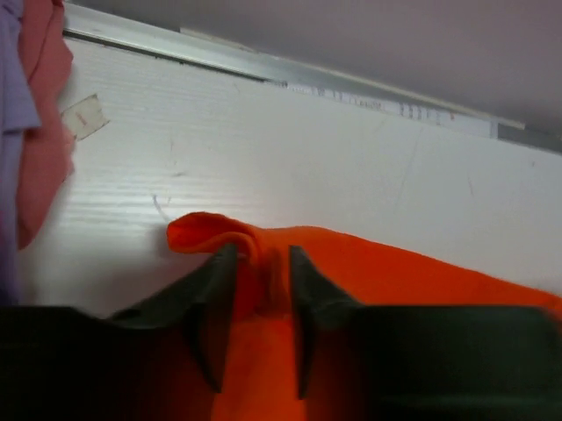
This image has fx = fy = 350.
> What's the depth of pixel (365, 187) in this frame?
approx. 31.7 cm
> Checking: how far is pixel (184, 110) from pixel (435, 18)?
approx. 20.1 cm
> For this image, determine the depth of pixel (161, 203).
approx. 23.9 cm
> Estimate the camera's range to pixel (119, 93).
approx. 23.4 cm
